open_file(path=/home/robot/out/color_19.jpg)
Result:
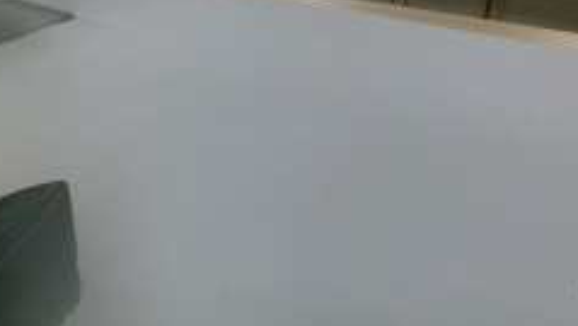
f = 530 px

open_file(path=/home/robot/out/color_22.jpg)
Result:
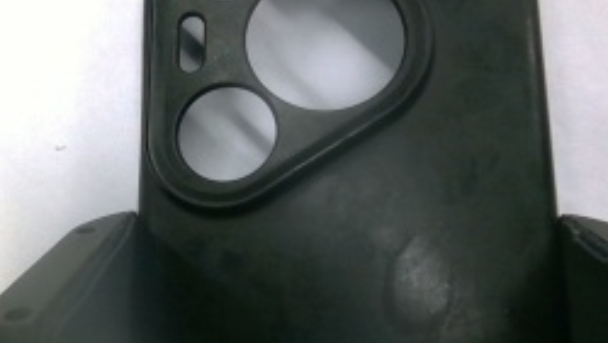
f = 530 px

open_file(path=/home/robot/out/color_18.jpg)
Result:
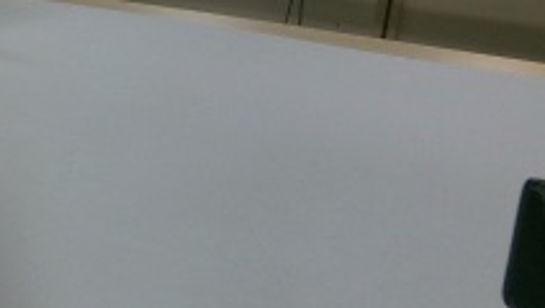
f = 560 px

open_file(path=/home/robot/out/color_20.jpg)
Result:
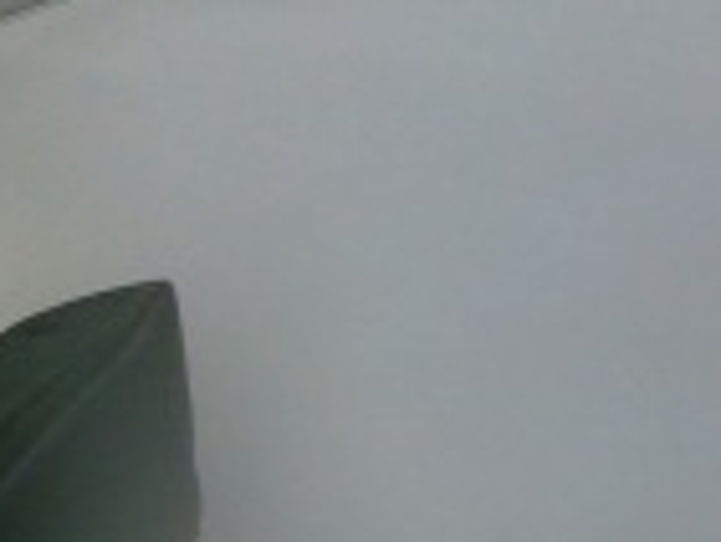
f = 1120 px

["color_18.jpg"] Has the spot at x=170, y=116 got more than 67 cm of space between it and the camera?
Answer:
Nope
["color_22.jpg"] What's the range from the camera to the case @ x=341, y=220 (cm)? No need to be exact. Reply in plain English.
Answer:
Roughly 8 cm.
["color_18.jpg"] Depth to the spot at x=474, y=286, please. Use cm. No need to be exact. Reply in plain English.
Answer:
Close to 23 cm.
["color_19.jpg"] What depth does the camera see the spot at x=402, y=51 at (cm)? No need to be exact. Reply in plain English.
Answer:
It's about 39 cm away.
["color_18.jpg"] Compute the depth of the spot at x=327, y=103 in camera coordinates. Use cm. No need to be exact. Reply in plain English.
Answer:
Depth: 37 cm.
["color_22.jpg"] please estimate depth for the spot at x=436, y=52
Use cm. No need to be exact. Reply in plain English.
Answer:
Around 9 cm.
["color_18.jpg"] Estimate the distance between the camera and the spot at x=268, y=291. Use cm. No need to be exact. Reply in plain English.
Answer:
The spot at x=268, y=291 sits about 22 cm away.
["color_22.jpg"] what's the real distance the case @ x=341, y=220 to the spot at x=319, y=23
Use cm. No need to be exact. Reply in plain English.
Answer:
I'd say 4 cm.
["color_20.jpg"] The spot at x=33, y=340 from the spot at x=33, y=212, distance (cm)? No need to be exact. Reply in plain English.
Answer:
That's roughly 24 cm.
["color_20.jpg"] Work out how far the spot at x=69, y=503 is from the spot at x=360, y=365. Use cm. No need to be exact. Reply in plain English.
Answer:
Approximately 17 cm.
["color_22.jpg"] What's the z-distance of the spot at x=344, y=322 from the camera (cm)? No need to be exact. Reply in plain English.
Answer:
Maybe 8 cm.
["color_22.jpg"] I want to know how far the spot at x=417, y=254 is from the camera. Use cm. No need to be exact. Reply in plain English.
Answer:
I'd say 8 cm.
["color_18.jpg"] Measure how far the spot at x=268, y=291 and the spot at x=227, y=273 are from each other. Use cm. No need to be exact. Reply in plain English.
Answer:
Approximately 2 cm.
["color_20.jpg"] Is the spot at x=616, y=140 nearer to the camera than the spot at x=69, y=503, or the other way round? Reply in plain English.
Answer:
The spot at x=69, y=503, by the look of it.
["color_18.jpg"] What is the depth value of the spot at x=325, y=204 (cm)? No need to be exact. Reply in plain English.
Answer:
I'd say 27 cm.
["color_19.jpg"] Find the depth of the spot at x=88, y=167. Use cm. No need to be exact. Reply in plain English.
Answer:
26 cm.
